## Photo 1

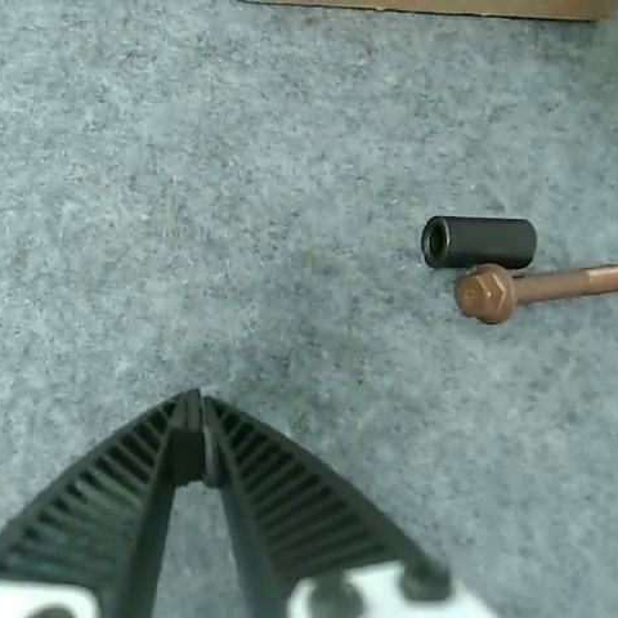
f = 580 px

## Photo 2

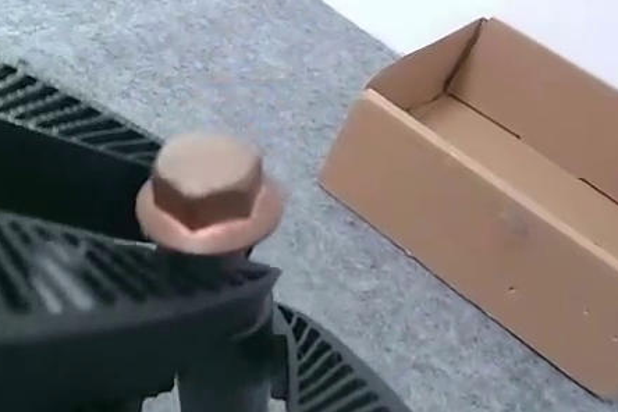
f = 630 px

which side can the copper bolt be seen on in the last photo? left
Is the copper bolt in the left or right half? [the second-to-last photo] right
